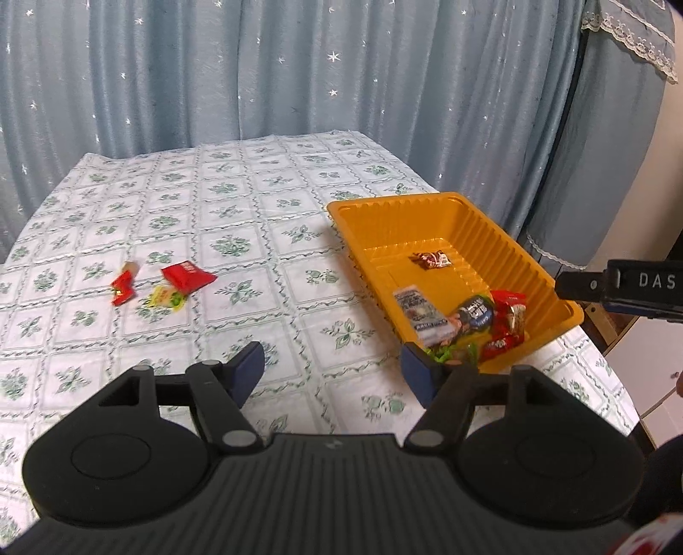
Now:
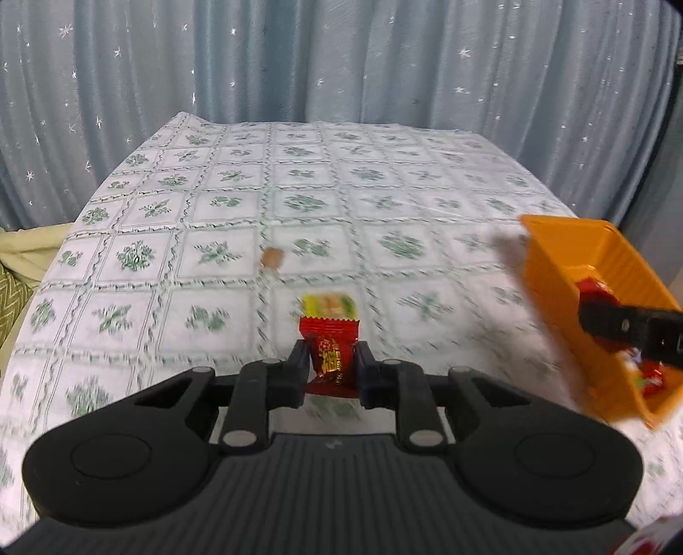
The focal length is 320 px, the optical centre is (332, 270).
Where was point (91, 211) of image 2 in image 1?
[17, 250]
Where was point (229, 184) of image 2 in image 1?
[113, 214]
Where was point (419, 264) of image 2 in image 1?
[242, 259]
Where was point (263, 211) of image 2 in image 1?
[130, 234]
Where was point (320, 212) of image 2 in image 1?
[173, 228]
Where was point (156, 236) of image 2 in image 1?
[58, 264]
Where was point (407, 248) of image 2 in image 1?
[235, 248]
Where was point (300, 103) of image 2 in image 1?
[186, 130]
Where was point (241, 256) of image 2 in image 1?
[110, 271]
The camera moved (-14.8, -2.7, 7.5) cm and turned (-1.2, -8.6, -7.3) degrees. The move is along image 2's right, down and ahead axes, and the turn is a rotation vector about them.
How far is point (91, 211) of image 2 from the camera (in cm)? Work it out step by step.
Match in image 1: (17, 250)
Lens distortion: too large to triangulate
Depth by eye ≈ 36.9 cm
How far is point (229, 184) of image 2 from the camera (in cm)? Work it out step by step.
Match in image 1: (113, 214)
Lens distortion: too large to triangulate
Depth by eye ≈ 43.4 cm
